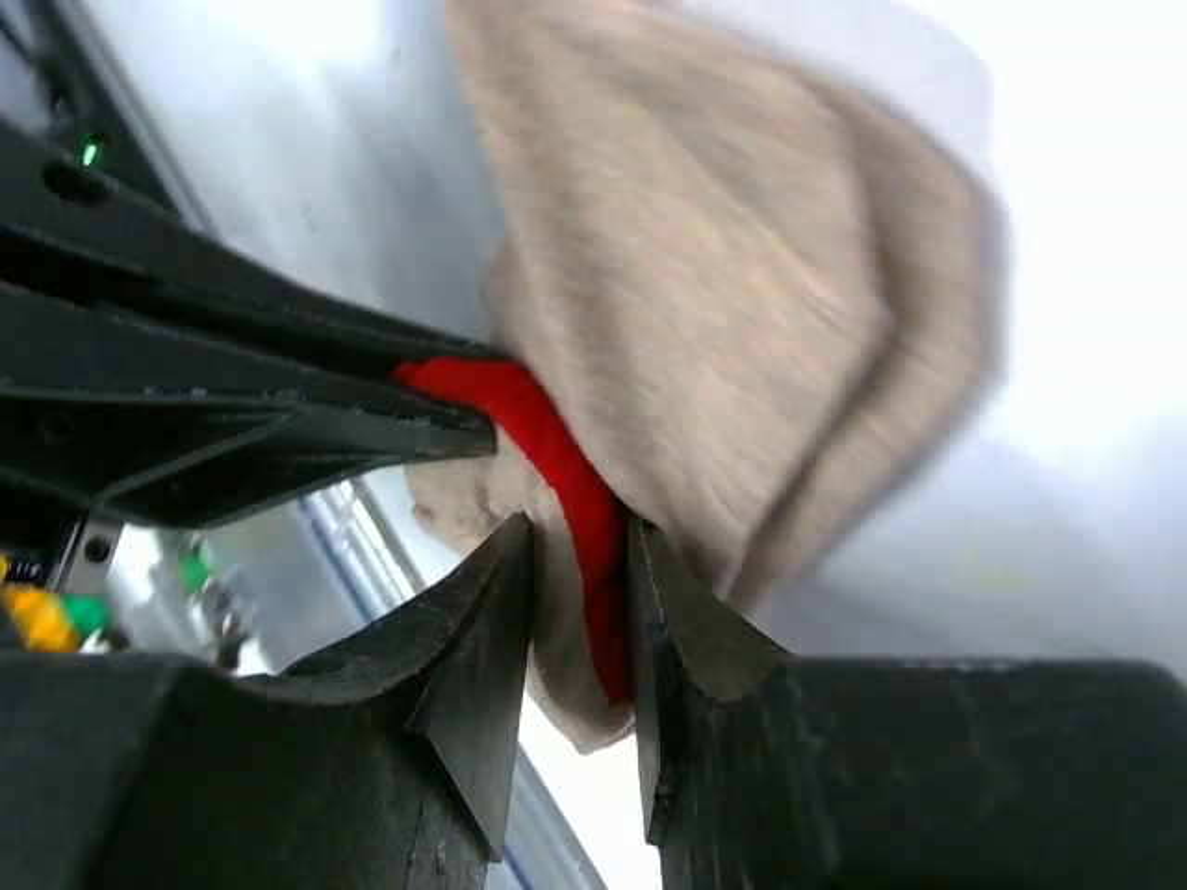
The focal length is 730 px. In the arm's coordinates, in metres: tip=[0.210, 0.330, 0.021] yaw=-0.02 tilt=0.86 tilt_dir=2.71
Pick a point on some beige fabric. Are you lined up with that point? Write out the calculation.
Beige fabric: pixel (739, 277)
Going straight down, the gripper lands at: (624, 507)
Error right in the picture ≈ 0.031 m
Error up in the picture ≈ 0.062 m
Picture right, in the arm's axes = (cos(yaw), sin(yaw)) = (cos(-0.02), sin(-0.02)) = (1.000, -0.020)
Picture up, in the arm's axes = (-sin(yaw), cos(yaw)) = (0.020, 1.000)
Move = error right × picture right + error up × picture up = 0.031 × (1.000, -0.020) + 0.062 × (0.020, 1.000) = (0.032, 0.061) m
New position = tip + move = (0.210, 0.330) + (0.032, 0.061) = (0.242, 0.391) m
Distance to move = √(0.032² + 0.061²) = 0.069 m
Lined up (within 0.02 m)? 0.069 ≥ 0.02, so no
